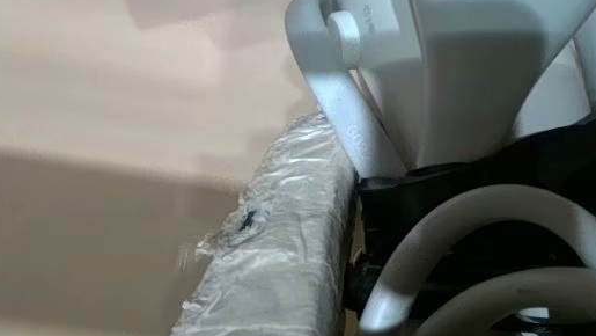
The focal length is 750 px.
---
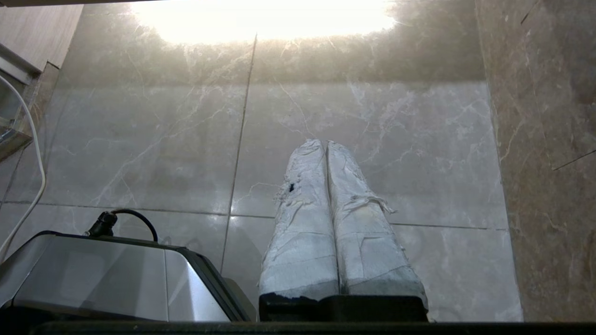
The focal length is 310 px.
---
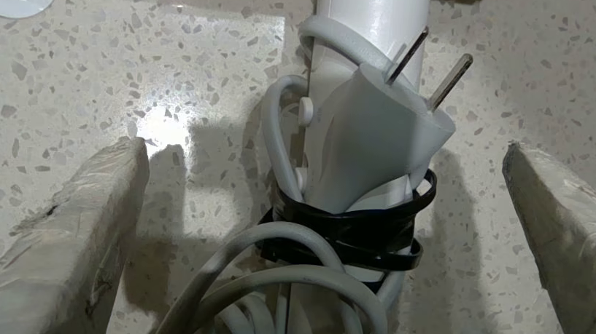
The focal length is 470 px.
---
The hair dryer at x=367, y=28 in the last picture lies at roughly 15 centimeters from the camera.
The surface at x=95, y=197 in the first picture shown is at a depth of 33 centimeters.
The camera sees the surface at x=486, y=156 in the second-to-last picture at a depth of 64 centimeters.
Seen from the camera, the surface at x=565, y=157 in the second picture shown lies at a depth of 45 centimeters.
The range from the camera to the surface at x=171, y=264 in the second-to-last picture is 40 centimeters.
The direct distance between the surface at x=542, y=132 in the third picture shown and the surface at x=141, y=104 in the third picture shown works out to 16 centimeters.
